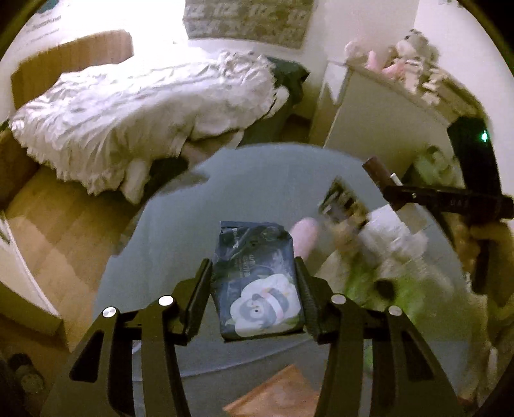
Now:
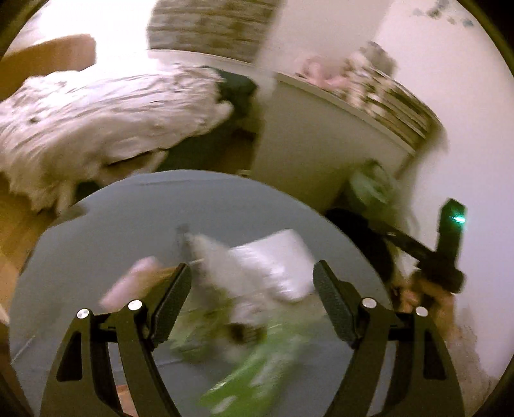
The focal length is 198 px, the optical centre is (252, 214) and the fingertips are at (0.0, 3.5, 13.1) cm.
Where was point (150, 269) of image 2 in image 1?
[313, 230]
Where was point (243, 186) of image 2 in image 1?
[347, 159]
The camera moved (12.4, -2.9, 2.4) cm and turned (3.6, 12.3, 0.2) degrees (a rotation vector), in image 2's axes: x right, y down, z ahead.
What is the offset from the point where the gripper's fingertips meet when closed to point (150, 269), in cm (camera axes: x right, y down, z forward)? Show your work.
In image 1: (313, 230)
Lens distortion: too large to triangulate
Depth ≈ 17.5 cm
Right of the camera ≈ -10.3 cm
Down from the camera ≈ 5.6 cm
From the fingertips = (right, down, depth) - fingertips = (-10.3, 5.6, 17.5) - (0.0, 3.5, 13.1) = (-10.3, 2.1, 4.4) cm
Between the fingers? no
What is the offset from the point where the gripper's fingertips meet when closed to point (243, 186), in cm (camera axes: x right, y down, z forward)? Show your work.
In image 1: (347, 159)
Lens distortion: too large to triangulate
Depth ≈ 35.2 cm
Right of the camera = (x - centre x) · depth / focal length = (243 - 252) · 35.2 / 198 = -1.6 cm
Down from the camera = (y - centre y) · depth / focal length = (186 - 214) · 35.2 / 198 = -5.0 cm
From the fingertips = (right, down, depth) - fingertips = (-1.6, -5.0, 35.2) - (0.0, 3.5, 13.1) = (-1.6, -8.5, 22.1) cm
Between the fingers? no
